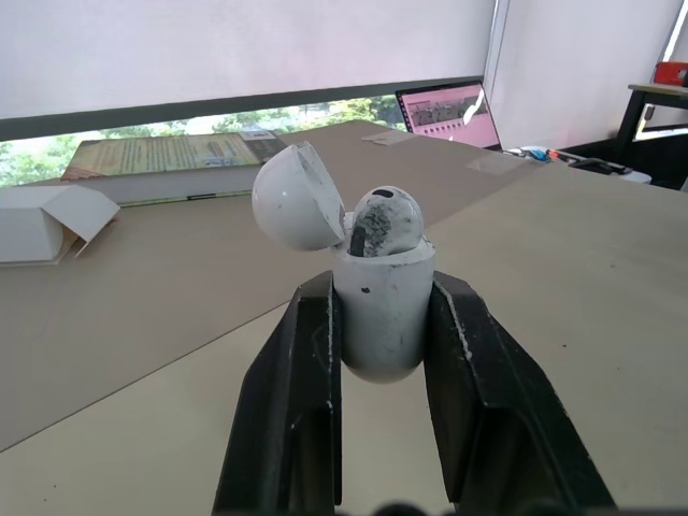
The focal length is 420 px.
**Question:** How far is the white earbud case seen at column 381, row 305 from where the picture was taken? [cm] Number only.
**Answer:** 7.9

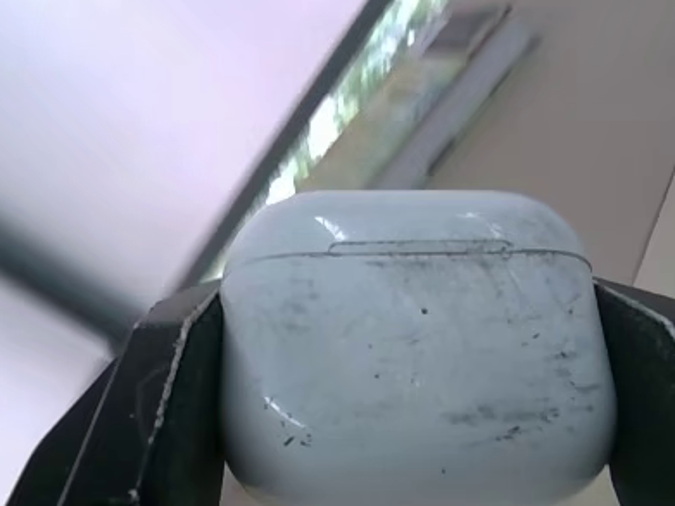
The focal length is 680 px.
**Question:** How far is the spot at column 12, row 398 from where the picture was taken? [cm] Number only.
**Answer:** 67.5

